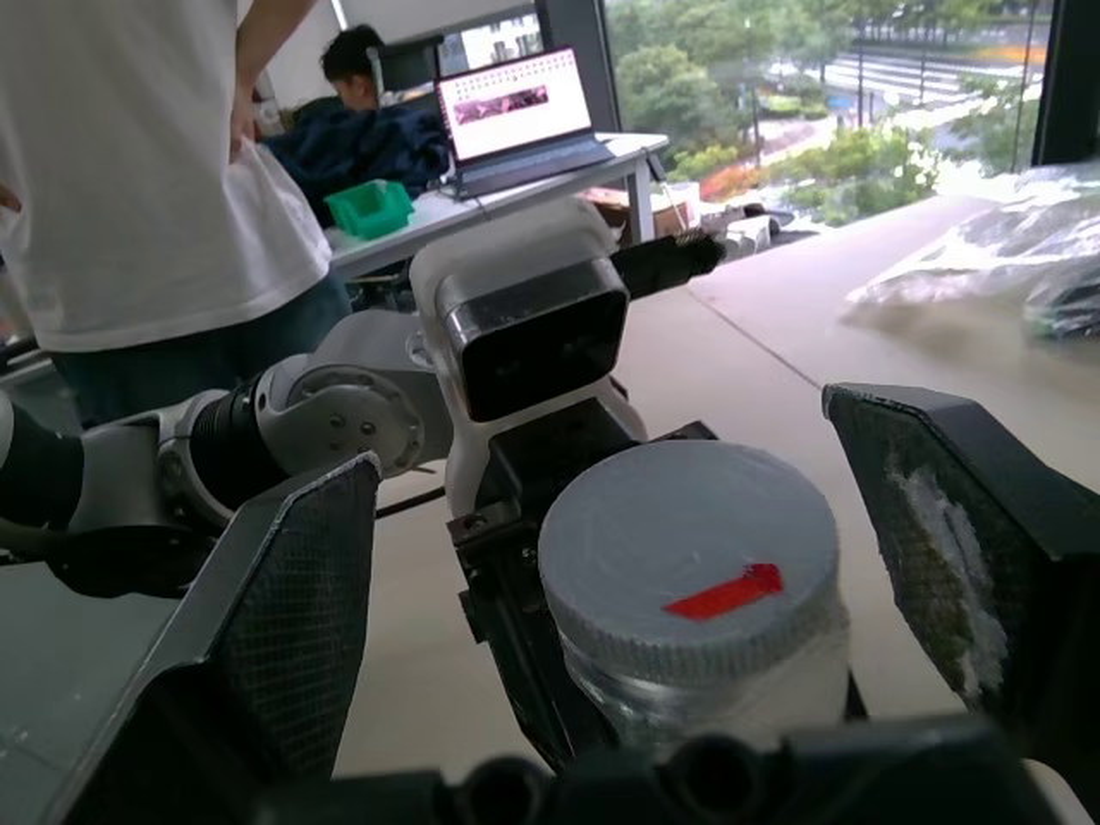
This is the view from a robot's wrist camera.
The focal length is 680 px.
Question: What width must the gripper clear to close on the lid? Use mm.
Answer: 39 millimetres

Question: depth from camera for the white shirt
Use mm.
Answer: 880 millimetres

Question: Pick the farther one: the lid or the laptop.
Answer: the laptop

